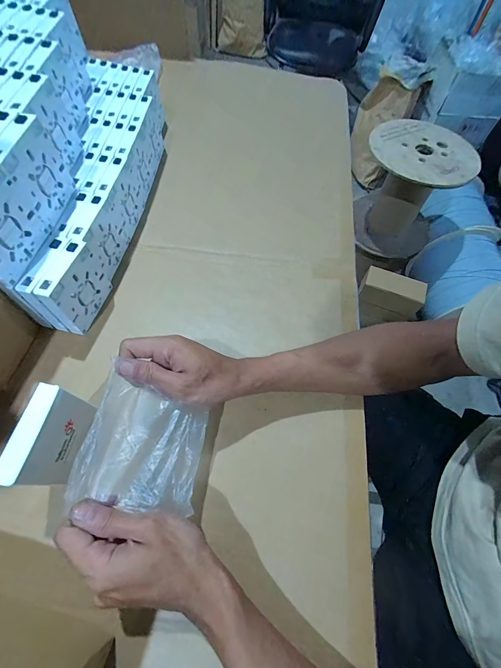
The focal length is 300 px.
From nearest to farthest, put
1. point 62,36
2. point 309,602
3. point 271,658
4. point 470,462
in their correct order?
point 271,658 → point 309,602 → point 470,462 → point 62,36

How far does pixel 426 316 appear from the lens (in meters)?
1.11

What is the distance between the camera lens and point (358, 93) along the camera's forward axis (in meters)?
2.01

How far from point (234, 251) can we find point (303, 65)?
1854mm

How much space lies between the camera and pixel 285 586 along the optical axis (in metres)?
0.28

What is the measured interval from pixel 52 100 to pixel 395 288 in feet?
3.25

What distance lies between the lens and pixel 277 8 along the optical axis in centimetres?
161.8

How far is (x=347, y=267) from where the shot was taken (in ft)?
1.53

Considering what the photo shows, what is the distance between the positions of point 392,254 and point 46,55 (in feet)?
3.72

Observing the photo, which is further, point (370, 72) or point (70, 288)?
point (370, 72)

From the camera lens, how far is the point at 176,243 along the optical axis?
1.617 feet

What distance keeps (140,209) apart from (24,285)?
0.24 m

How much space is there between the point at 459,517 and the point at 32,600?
44.6 cm

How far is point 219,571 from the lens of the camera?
234 millimetres

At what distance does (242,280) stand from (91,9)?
0.82 meters

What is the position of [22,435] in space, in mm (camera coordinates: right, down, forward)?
(-199, 89, 263)

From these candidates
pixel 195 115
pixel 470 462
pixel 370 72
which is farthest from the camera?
pixel 370 72

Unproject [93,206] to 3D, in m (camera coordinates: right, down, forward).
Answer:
(-0.206, -0.167, 0.405)

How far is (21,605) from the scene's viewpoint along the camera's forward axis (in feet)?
0.88

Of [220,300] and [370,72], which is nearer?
[220,300]

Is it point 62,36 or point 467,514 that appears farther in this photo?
point 62,36

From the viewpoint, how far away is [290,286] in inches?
18.06

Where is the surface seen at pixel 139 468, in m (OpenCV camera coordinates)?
(-0.101, 0.124, 0.271)
